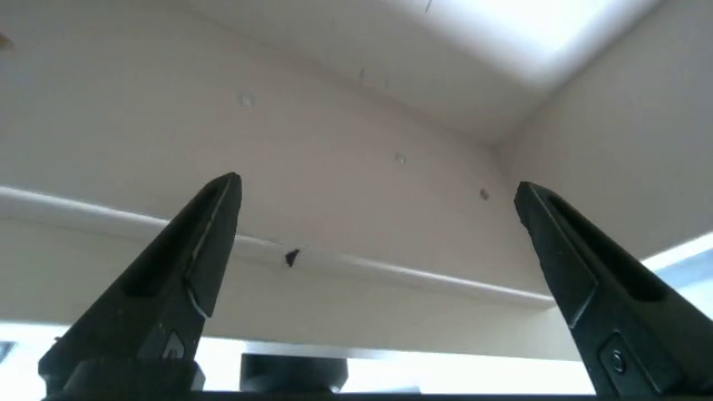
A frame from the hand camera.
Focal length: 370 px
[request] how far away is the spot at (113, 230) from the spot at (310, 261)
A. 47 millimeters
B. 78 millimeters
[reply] B.
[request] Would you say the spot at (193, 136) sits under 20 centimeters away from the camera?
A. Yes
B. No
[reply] A.
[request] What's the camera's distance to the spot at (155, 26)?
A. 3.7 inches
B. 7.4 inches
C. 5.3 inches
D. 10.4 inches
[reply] B.
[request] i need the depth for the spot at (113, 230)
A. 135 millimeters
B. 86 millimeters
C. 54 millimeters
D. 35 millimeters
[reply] A.
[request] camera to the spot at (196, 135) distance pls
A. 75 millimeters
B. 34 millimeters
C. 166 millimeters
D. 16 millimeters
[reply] C.
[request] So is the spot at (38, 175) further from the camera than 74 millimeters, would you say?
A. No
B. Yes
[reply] B.
